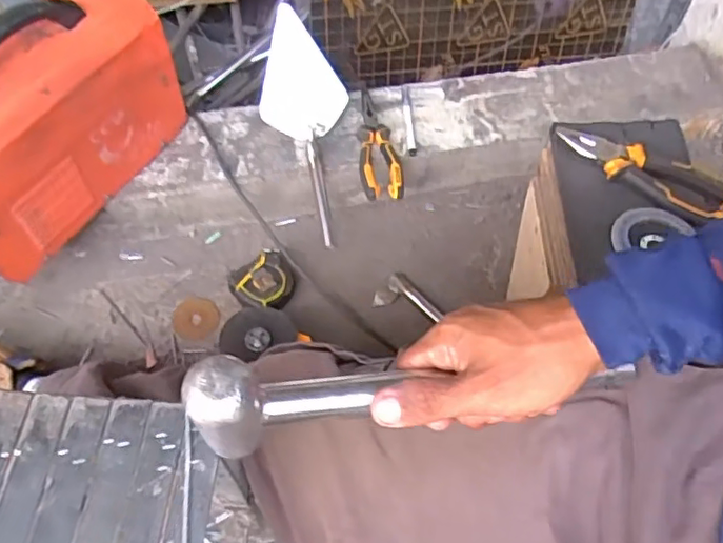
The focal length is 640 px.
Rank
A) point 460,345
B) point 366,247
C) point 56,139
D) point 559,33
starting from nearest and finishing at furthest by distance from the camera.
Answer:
1. point 460,345
2. point 56,139
3. point 366,247
4. point 559,33

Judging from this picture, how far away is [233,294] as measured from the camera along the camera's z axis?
0.893 metres

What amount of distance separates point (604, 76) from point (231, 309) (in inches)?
27.31

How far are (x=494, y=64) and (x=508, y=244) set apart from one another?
34.6cm

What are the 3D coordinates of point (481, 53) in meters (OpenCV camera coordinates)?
(0.202, -0.368, 1.079)

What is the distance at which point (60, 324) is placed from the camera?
0.866m

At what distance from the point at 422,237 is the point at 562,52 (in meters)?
0.435

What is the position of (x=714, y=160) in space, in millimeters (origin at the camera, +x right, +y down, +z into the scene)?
(579, -182, 1048)

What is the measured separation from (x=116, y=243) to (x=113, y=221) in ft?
0.166

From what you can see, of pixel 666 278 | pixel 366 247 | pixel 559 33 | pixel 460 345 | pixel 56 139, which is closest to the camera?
pixel 666 278

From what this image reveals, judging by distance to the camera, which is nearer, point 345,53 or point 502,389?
point 502,389

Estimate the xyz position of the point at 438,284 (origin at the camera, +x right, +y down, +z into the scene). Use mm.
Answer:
(112, 19, 932)

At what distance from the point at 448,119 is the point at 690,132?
1.286ft

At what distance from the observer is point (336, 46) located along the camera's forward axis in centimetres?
100.7

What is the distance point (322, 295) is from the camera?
0.898 m

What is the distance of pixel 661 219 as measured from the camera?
2.007 feet

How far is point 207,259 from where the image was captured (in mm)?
922

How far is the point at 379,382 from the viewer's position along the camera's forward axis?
0.373m

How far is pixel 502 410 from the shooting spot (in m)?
0.345

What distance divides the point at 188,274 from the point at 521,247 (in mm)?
465

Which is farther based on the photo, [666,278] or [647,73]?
[647,73]

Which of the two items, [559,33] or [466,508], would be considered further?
[559,33]

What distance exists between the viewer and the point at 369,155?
0.907 meters
